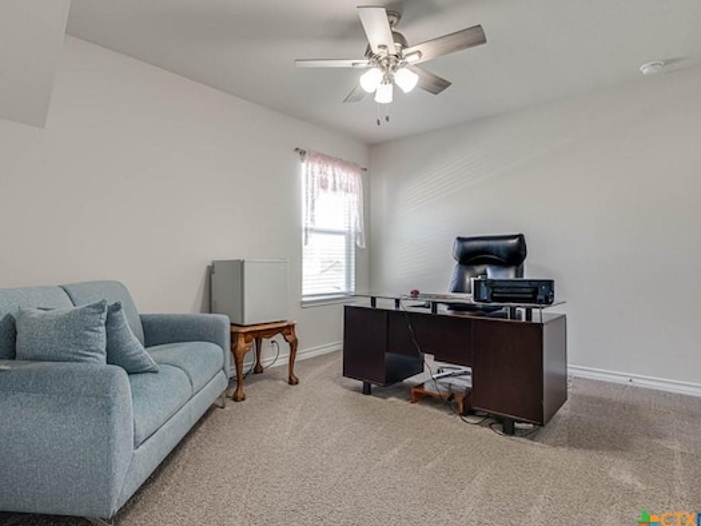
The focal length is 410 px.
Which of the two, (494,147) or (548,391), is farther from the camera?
(494,147)

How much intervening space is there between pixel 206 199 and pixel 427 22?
6.82ft

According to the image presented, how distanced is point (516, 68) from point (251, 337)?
9.30 ft

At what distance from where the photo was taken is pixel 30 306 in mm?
1814

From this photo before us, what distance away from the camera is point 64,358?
155cm

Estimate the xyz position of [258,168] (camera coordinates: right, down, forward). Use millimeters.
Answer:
(-861, -874, 3787)

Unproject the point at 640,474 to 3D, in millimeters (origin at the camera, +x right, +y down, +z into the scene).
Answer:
(1348, 990, 2024)

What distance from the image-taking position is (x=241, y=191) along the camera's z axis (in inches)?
143

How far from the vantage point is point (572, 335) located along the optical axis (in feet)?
12.4

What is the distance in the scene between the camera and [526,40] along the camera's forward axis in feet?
9.15

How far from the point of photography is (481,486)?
188cm

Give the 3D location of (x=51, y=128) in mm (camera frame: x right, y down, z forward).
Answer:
(-1873, -840, 2465)

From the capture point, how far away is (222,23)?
8.13ft

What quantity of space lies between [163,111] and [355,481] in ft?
9.34

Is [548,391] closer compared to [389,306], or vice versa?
[548,391]

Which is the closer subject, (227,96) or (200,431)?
(200,431)

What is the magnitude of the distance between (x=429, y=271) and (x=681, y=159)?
228cm

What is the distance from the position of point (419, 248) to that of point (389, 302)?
1.40 meters

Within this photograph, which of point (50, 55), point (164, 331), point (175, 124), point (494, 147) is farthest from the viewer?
point (494, 147)

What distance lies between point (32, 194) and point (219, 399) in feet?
5.86

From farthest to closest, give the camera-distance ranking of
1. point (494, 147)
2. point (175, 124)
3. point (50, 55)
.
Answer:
point (494, 147) > point (175, 124) > point (50, 55)

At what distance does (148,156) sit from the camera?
297 centimetres

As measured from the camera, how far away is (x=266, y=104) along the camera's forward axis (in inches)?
148
